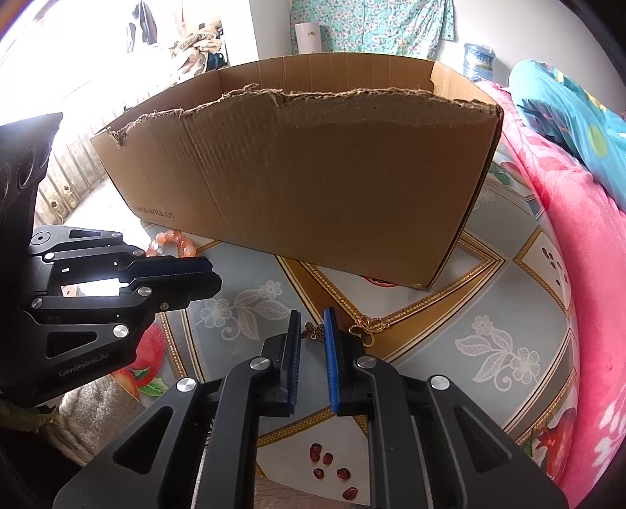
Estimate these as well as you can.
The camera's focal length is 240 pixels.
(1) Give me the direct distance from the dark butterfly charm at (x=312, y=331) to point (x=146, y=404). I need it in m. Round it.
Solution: Approximately 0.12 metres.
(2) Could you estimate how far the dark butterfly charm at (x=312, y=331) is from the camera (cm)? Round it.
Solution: Approximately 13 centimetres.
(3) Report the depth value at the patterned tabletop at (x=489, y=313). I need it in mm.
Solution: Approximately 115 millimetres.
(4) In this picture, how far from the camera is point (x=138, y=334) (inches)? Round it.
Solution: Approximately 3 inches.
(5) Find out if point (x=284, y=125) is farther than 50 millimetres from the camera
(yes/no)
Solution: Yes.
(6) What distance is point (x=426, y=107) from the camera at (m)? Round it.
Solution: Approximately 0.06 metres.
